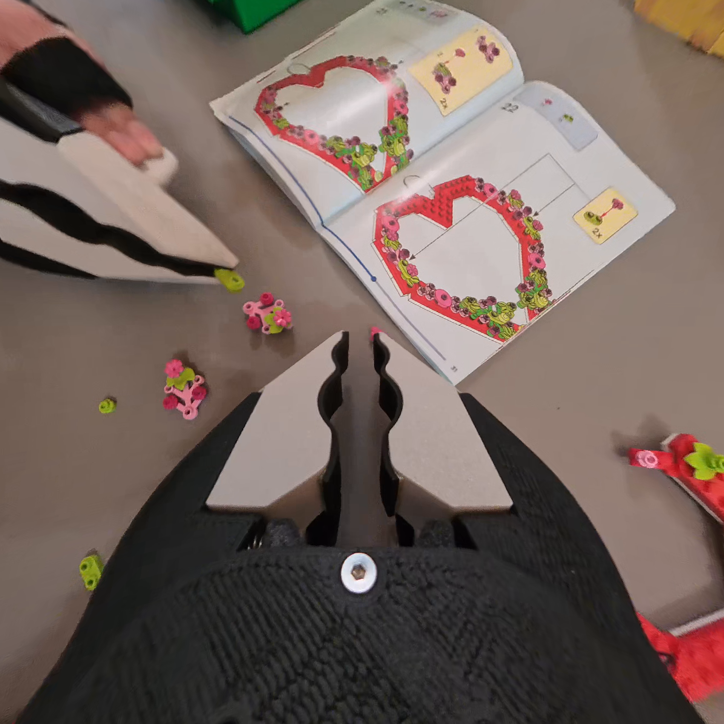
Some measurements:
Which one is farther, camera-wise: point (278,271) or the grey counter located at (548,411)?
Point (278,271).
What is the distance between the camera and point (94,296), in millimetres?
187 millimetres.
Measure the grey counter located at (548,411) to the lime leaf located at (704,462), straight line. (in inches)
2.4 inches.
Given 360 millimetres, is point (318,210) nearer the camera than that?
Yes.
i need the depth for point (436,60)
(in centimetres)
18.9 centimetres.
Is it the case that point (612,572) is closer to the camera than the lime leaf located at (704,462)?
Yes.
